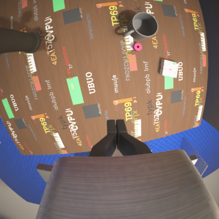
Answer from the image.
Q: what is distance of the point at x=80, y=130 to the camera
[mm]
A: Roughly 520 mm from the viewpoint.
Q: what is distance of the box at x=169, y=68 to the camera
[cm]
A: Approximately 40.4 cm.
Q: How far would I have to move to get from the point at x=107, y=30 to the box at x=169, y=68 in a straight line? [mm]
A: Just about 279 mm.
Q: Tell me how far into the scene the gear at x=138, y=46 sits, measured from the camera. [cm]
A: I'd say 37.4 cm.
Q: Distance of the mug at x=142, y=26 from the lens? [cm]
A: I'd estimate 35.1 cm.
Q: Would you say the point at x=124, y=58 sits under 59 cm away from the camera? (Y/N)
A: Y
